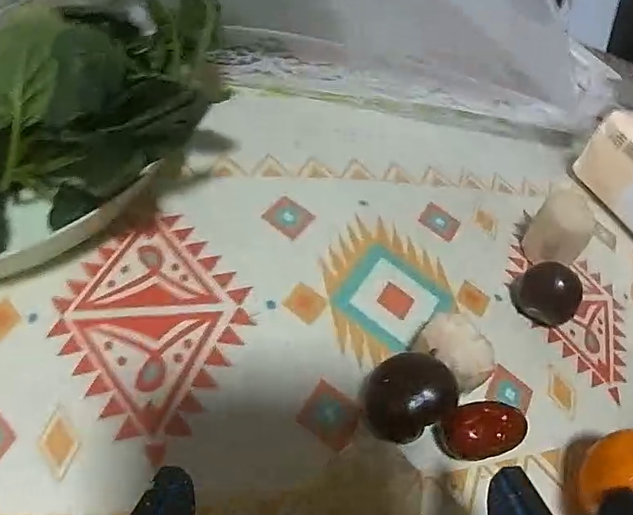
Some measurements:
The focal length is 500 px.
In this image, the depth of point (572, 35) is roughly 77.0 centimeters.
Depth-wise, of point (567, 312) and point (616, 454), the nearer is point (616, 454).
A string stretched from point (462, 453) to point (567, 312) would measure 8.4 centimeters.
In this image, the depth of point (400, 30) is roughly 27.0 centimeters.
